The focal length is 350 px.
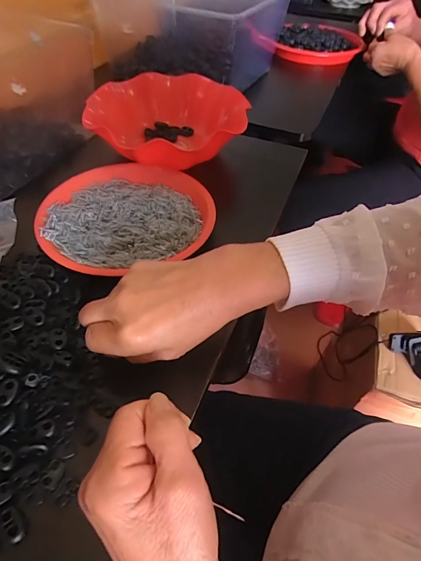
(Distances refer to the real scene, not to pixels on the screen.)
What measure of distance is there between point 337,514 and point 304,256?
0.707ft

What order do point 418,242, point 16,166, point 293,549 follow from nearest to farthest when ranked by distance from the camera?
point 418,242 → point 293,549 → point 16,166

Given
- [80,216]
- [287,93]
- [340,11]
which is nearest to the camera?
[80,216]

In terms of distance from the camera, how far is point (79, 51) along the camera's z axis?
48.6 cm

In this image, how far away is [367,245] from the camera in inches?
9.92

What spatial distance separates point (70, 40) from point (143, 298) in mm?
442

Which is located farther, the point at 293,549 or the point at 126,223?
the point at 126,223

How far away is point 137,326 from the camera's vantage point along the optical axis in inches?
9.37

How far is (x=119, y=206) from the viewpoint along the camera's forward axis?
1.356 feet

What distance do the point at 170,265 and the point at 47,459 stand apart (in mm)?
164

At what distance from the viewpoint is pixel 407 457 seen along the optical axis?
311 mm

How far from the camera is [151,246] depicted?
1.218 ft

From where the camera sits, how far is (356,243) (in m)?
0.253

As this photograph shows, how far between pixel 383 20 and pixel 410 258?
0.791 m

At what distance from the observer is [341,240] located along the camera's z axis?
10.11 inches

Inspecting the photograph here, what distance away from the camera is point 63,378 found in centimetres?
28.3

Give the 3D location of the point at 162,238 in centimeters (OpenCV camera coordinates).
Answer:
(-5.2, -4.5, 37.5)

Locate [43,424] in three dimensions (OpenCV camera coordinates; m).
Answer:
(-0.123, 0.107, 0.255)

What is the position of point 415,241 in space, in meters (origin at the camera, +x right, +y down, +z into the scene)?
(0.154, -0.029, 0.260)

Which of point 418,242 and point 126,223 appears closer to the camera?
point 418,242

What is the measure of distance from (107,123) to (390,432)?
0.543 meters

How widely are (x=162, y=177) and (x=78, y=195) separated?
4.24 inches

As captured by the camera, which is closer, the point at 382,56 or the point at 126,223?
the point at 126,223
